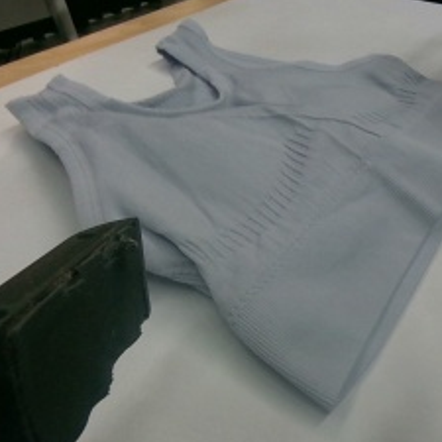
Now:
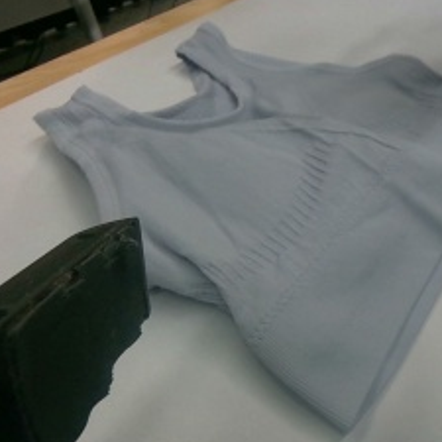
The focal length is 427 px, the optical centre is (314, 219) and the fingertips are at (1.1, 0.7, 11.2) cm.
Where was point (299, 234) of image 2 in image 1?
[280, 216]
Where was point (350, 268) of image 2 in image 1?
[332, 249]
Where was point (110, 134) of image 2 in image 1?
[87, 119]
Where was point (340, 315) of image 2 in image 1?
[323, 294]
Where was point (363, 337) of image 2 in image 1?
[346, 316]
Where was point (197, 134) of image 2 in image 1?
[177, 119]
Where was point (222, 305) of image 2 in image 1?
[200, 285]
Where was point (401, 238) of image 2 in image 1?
[384, 221]
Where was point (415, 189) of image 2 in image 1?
[397, 174]
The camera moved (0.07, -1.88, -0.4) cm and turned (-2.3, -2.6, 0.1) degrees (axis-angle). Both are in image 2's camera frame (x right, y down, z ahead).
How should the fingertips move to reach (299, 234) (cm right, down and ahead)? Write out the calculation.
Match in image 1: (280, 216)
Lens distortion: small
With the camera's turn undone = (280, 216) rotated by (2.3, 2.6, -0.1) degrees = (299, 199)
Disparity in y = 199 - 234 = -35 px
Pixels from centre = 199 - 219 = -20 px
Depth = (focal length * move down - pixels from centre * move ahead) / disparity = (427 * (-1.88) - (-20) * (-0.4)) / (-35) = (-802.76 - 8) / (-35) = -810.76 / (-35) = 23.2 cm
Right of the camera = (x - centre x) * depth / focal length = (299 - 314) * 23.2 / 427 = -0.8 cm
Down from the camera = (y - centre y) * depth / focal length = (234 - 219) * 23.2 / 427 = 0.8 cm
Offset = (right, down, depth) - fingertips = (-0.8, 0.8, 23.2) - (1.1, 0.7, 11.2) = (-1.9, 0.1, 12.0) cm
Between the fingers? no
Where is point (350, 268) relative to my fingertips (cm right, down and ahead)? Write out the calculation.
Match in image 1: (332, 249)
Lens distortion: small
With the camera's turn undone = (332, 249) rotated by (2.3, 2.6, -0.1) degrees = (351, 232)
Disparity in y = 232 - 268 = -36 px
Pixels from centre = 232 - 219 = 13 px
Depth = (focal length * move down - pixels from centre * move ahead) / disparity = (427 * (-1.88) - 13 * (-0.4)) / (-36) = (-802.76 - (-5.2)) / (-36) = -797.56 / (-36) = 22.2 cm
Right of the camera = (x - centre x) * depth / focal length = (350 - 314) * 22.2 / 427 = 1.9 cm
Down from the camera = (y - centre y) * depth / focal length = (268 - 219) * 22.2 / 427 = 2.5 cm
Offset = (right, down, depth) - fingertips = (1.9, 2.5, 22.2) - (1.1, 0.7, 11.2) = (0.8, 1.8, 11.0) cm
Between the fingers? no
